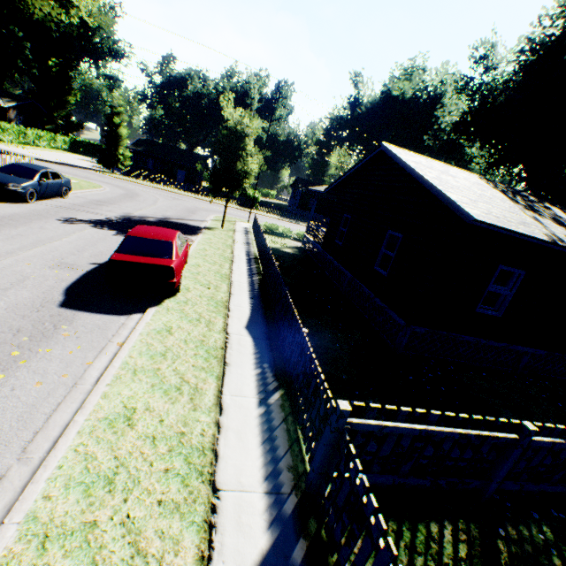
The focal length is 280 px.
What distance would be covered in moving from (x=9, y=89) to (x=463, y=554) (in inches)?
4719

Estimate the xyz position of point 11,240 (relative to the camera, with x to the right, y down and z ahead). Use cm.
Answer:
(-914, -145, 954)

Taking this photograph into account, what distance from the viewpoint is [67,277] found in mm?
8188

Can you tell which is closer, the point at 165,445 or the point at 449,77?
the point at 165,445

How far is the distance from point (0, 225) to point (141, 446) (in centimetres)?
1158

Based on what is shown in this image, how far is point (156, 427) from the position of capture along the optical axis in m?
4.35

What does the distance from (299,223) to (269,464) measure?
3634cm

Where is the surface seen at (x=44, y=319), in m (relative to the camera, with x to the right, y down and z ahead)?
(-5.21, 0.80, 6.18)

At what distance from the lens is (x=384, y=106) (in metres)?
62.5

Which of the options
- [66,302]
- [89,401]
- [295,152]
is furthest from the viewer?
[295,152]

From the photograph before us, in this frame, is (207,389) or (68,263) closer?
(207,389)

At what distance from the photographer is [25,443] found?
376 centimetres

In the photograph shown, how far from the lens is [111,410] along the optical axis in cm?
442

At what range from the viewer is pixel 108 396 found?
464cm

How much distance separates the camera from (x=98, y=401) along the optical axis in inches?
177

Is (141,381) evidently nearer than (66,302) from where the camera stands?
Yes

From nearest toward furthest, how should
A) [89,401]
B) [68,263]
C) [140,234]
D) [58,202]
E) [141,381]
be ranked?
[89,401], [141,381], [140,234], [68,263], [58,202]

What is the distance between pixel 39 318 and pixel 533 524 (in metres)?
10.0

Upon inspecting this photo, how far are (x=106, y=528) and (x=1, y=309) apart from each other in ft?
18.3

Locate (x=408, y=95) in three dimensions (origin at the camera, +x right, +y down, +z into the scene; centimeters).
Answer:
(2740, -4115, 6197)

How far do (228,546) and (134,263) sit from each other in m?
6.46

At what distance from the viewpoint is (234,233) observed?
20.4 m

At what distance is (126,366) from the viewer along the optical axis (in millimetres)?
5379
